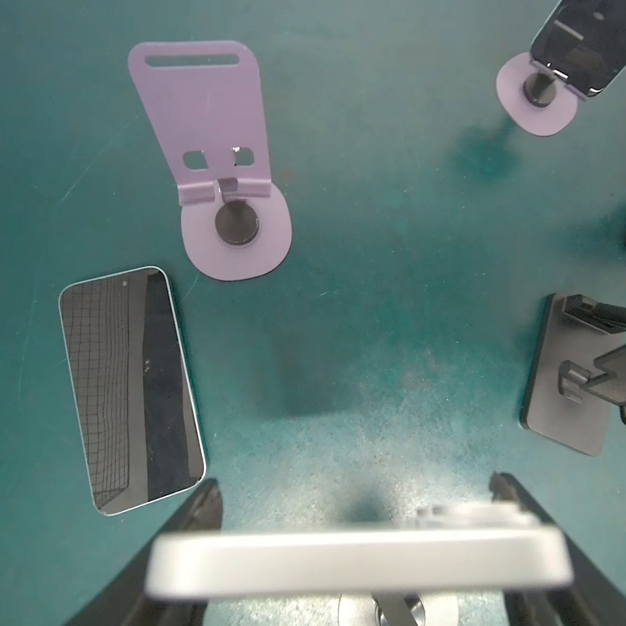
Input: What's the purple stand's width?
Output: 0.06 meters
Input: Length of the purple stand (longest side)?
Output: 0.15 meters
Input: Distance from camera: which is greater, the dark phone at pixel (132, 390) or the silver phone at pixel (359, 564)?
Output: the dark phone
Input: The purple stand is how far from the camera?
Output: 0.18 meters
